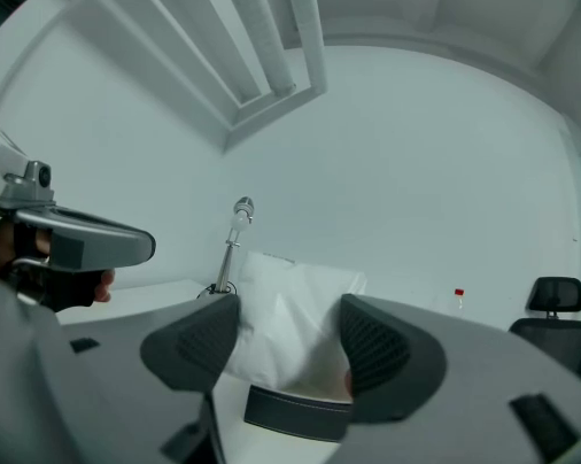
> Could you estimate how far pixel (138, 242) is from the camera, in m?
0.102 m or so.
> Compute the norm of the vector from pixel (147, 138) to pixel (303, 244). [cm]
It comes to 75.5 cm.
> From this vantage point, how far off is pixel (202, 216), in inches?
It's 33.0 in away.
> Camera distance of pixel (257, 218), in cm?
The camera is 79.0 cm from pixel (257, 218).
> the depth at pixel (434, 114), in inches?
Around 24.2 in.
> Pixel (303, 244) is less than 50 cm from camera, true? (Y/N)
N.
